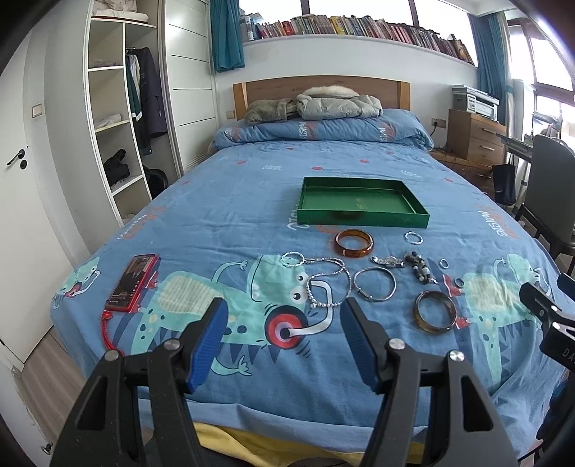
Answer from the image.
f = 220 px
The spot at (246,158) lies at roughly 103 centimeters from the camera.
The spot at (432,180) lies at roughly 70 centimeters from the camera.
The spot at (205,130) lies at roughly 165 centimeters from the camera.
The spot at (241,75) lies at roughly 157 centimeters from the camera.
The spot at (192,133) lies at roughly 148 centimeters from the camera.
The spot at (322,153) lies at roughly 102 centimeters from the camera.
